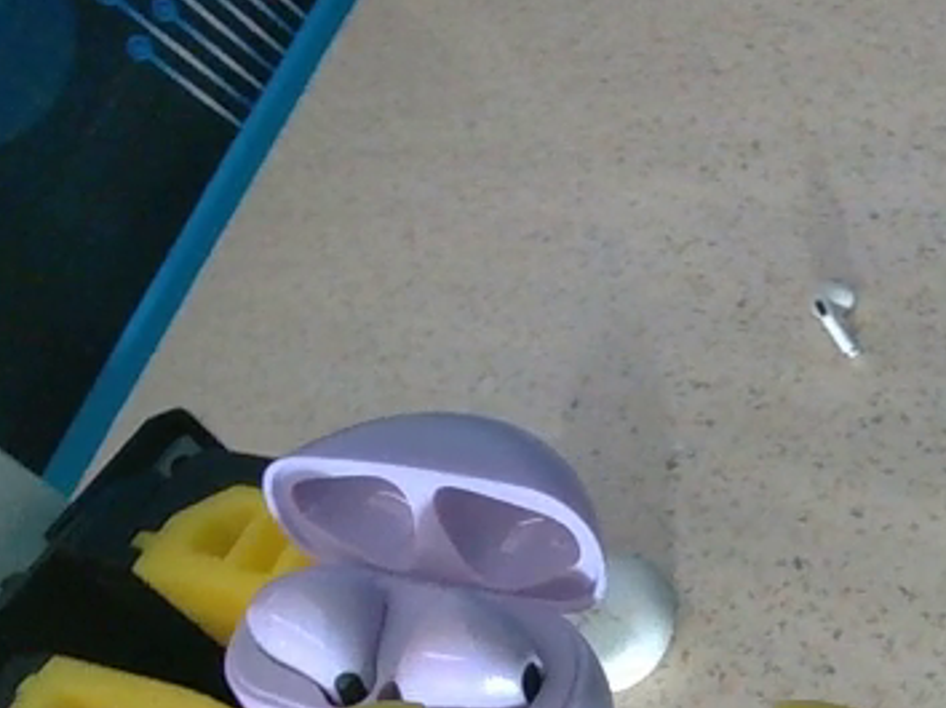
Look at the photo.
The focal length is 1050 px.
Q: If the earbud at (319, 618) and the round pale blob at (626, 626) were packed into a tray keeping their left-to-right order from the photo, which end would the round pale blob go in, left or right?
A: right
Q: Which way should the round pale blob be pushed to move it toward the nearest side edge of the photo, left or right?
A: right
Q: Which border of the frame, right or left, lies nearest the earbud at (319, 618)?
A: left
